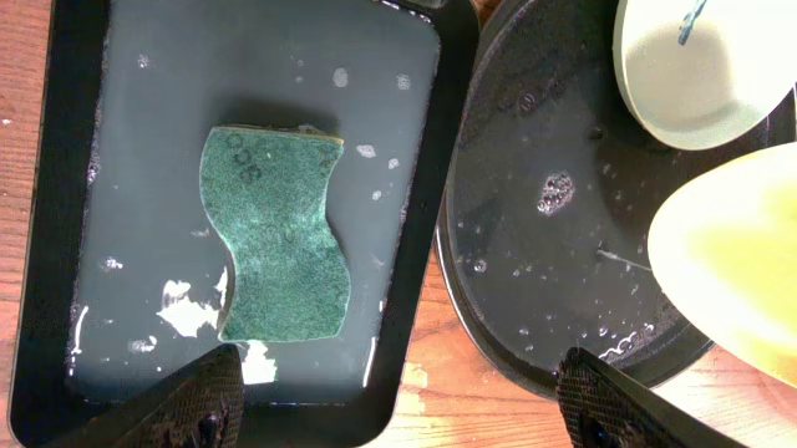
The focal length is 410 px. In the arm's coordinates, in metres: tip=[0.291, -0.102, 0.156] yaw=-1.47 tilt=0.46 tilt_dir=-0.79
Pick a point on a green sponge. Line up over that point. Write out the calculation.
Green sponge: pixel (267, 167)
Going straight down, the gripper lands at: (313, 244)
Error right in the picture ≈ -0.023 m
Error up in the picture ≈ 0.044 m
Picture right, in the arm's axes = (cos(yaw), sin(yaw)) = (cos(-1.47), sin(-1.47)) = (0.101, -0.995)
Picture up, in the arm's axes = (-sin(yaw), cos(yaw)) = (0.995, 0.101)
Move = error right · picture right + error up · picture up = -0.023 · (0.101, -0.995) + 0.044 · (0.995, 0.101) = (0.041, 0.027) m
Goal = tip + move = (0.291, -0.102) + (0.041, 0.027) = (0.332, -0.075) m
Distance to move = √(0.041² + 0.027²) = 0.049 m
Lined up before the move (within 0.02 m)? 0.049 ≥ 0.02, so no
